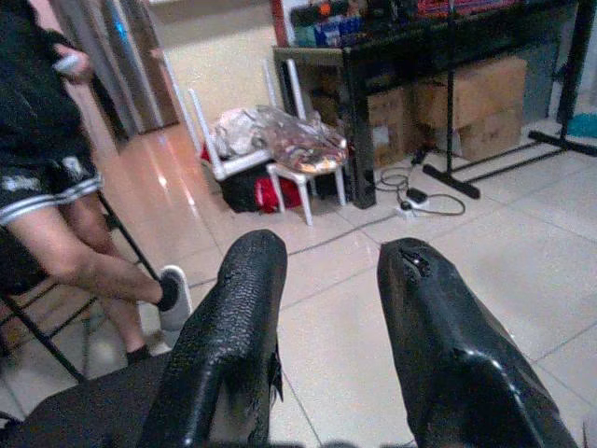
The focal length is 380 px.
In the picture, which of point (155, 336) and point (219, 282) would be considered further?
point (155, 336)

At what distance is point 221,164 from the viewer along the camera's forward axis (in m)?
1.68

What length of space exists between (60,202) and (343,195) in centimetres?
106.5

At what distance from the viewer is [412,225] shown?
4.837 ft

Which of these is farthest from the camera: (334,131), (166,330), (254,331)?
(334,131)

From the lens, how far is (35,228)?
0.82 meters

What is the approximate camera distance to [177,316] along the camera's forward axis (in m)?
1.14

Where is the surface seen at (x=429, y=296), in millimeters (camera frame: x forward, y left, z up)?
(69, -23, -13)

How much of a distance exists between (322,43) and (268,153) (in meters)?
0.52

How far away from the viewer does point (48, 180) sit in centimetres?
90.2

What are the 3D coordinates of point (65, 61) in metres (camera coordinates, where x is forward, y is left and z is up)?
(0.963, 0.602, 0.413)

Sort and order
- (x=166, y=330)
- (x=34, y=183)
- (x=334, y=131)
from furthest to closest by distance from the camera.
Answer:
(x=334, y=131) > (x=166, y=330) > (x=34, y=183)

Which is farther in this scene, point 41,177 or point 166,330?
point 166,330

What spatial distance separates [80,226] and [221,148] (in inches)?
32.86

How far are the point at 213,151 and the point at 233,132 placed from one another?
166 millimetres

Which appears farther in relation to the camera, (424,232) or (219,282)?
(424,232)

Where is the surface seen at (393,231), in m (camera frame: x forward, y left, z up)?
(1.468, -0.348, -0.028)

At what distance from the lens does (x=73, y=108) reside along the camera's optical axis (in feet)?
3.11

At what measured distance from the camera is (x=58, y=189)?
3.119 ft

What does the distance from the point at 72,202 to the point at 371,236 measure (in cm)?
99.2

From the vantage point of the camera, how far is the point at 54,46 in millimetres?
957

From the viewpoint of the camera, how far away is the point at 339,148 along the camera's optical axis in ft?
4.92

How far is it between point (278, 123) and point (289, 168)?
0.18 m
